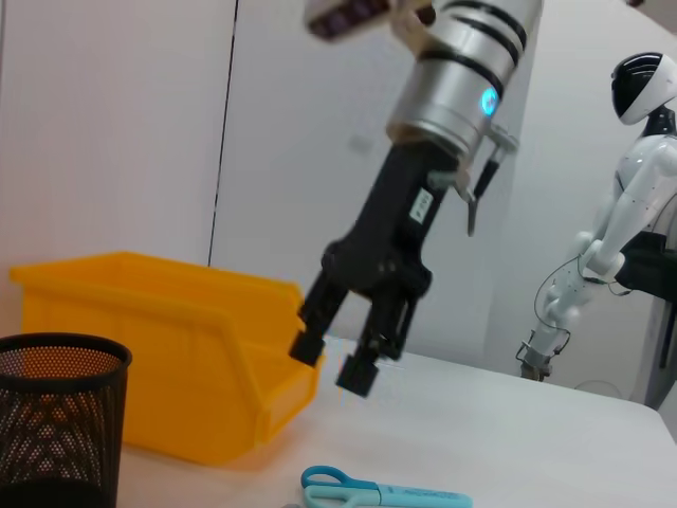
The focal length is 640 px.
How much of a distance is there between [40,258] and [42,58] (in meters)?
0.18

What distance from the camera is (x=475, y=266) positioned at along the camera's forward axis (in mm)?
847

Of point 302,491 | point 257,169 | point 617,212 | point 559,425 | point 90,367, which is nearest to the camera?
point 90,367

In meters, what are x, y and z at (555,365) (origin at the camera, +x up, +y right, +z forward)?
(-0.397, 0.814, 2.358)

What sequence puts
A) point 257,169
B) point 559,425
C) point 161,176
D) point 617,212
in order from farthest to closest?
point 617,212
point 257,169
point 161,176
point 559,425

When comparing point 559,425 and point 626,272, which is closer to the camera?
point 559,425

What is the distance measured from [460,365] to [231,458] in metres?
0.42

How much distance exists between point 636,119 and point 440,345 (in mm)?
1437

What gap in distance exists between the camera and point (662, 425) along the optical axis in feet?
2.26

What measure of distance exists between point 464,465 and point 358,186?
0.44 meters

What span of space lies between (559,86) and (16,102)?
2.05 meters

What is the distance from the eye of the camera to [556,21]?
2230 mm

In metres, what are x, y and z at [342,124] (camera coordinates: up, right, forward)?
(0.179, 0.014, 0.873)

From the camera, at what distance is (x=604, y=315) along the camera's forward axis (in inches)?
90.39

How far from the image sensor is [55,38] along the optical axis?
57.6cm

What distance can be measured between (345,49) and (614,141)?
164.7 cm

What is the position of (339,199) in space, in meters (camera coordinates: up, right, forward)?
(0.078, 0.010, 0.883)

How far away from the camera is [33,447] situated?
0.34 metres

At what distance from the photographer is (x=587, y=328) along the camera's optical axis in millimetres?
2314

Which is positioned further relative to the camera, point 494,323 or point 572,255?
point 494,323

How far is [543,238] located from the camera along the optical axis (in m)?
2.32

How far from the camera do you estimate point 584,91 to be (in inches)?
87.44

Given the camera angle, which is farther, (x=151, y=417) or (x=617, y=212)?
(x=617, y=212)
